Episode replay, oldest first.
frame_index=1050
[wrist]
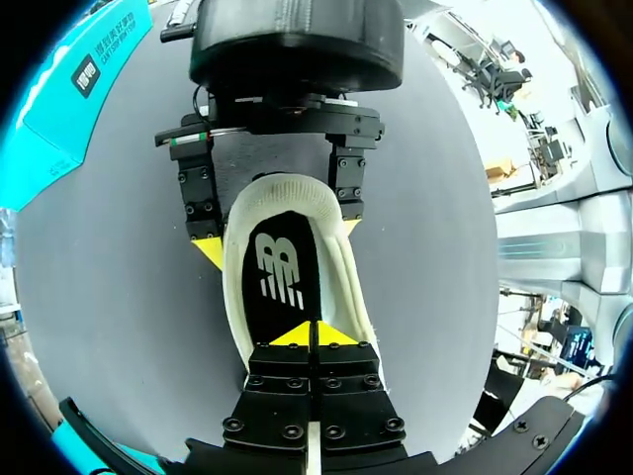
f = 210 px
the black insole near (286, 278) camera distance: 14.8 centimetres
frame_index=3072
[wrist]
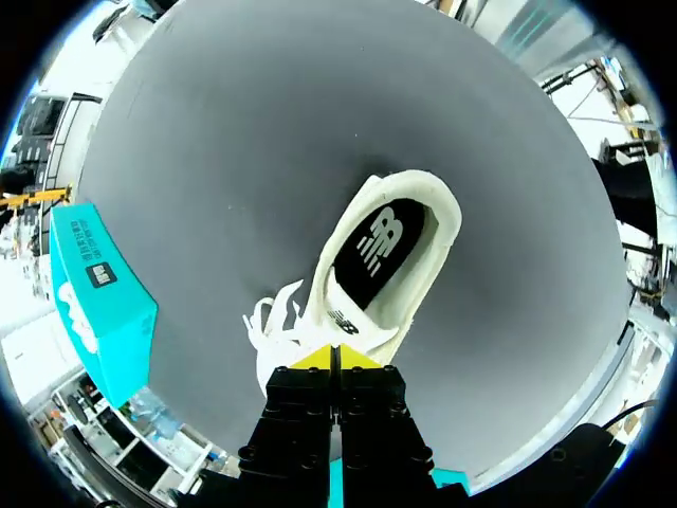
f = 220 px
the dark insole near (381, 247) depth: 19.1 centimetres
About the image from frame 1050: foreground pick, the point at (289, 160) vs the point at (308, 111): the point at (308, 111)
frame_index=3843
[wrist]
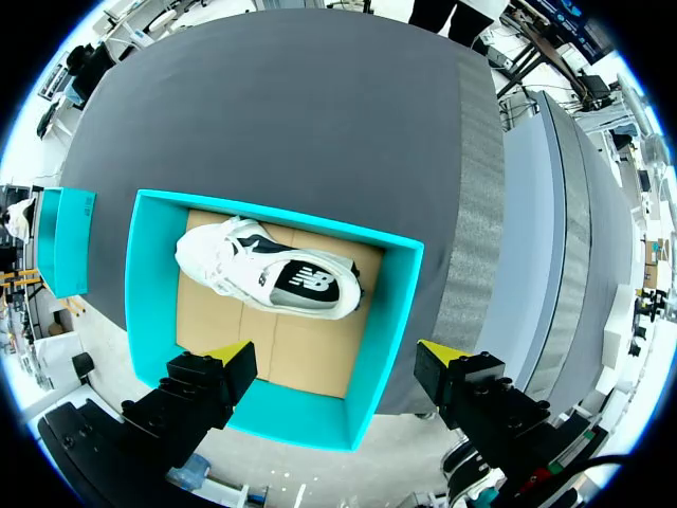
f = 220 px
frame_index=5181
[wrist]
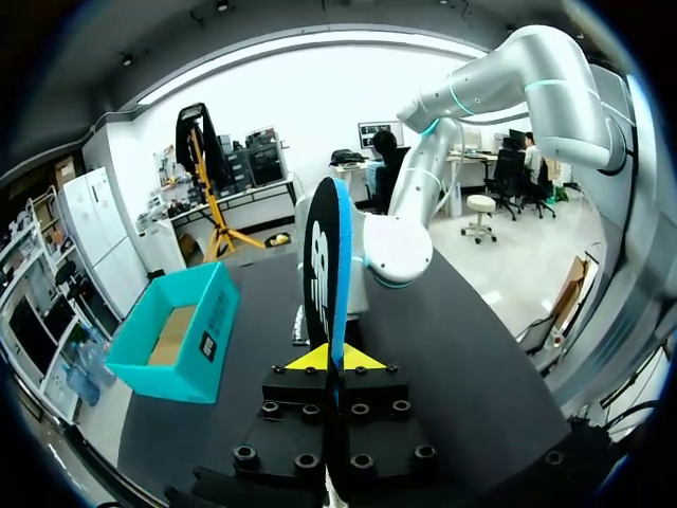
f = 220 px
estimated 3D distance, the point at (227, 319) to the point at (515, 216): 335.4 centimetres
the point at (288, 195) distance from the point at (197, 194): 122.2 centimetres
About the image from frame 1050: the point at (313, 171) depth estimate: 20.0 centimetres
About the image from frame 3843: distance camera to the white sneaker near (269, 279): 23.2 centimetres
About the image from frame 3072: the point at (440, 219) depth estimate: 11.5 centimetres
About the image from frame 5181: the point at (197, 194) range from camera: 228.7 centimetres
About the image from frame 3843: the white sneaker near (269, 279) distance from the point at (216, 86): 46.4 centimetres
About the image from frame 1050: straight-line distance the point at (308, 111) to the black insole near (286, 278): 11.0 centimetres
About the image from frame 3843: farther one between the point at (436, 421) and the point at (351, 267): the point at (436, 421)
